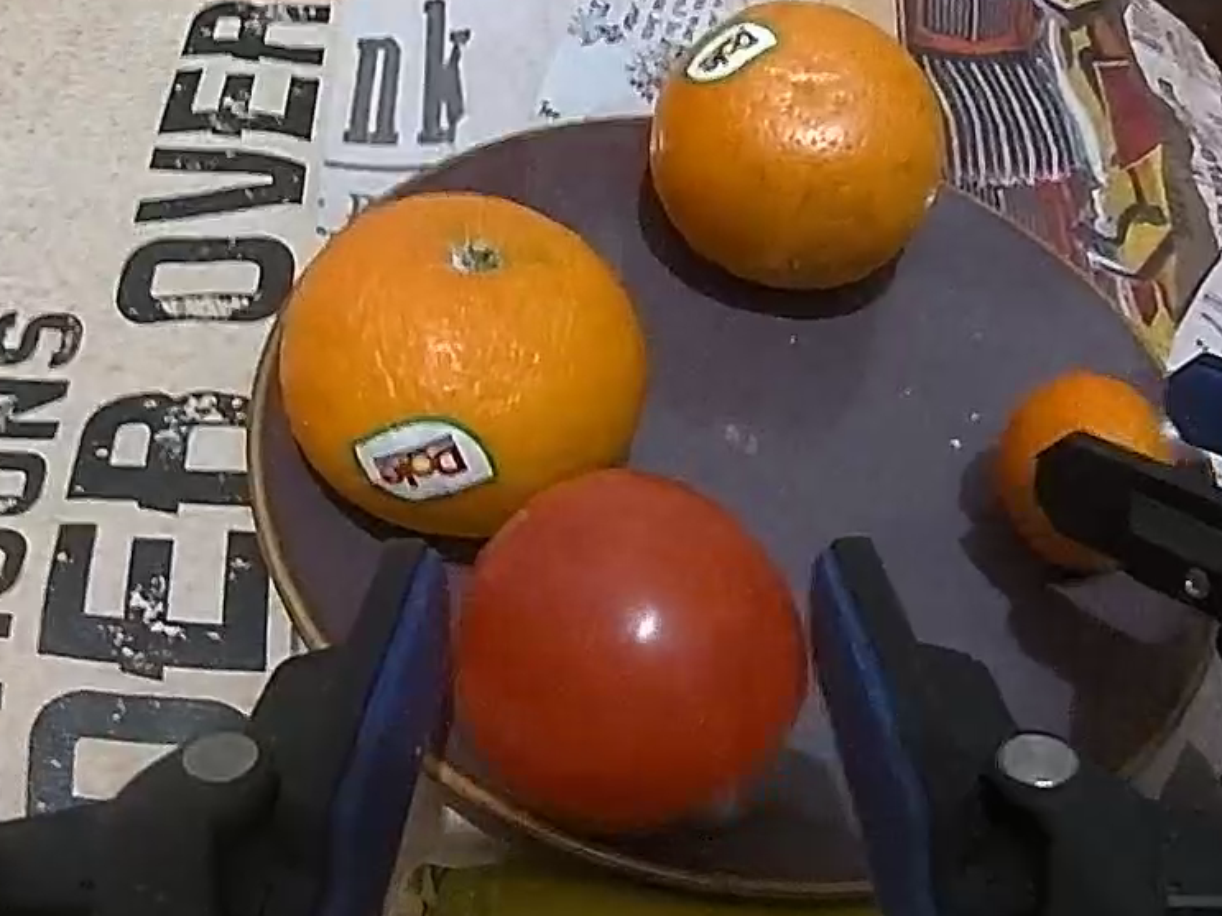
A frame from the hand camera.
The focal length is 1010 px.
Viewed in portrait after an anticlockwise quarter-turn, does the small orange seen at (x=801, y=127) lie toward the bottom or top? -> Top.
If you ran a tape measure from the lens to each object, which of the red tomato seen at (x=629, y=647) or the small orange seen at (x=801, y=127) would give the larger reading? -> The small orange.
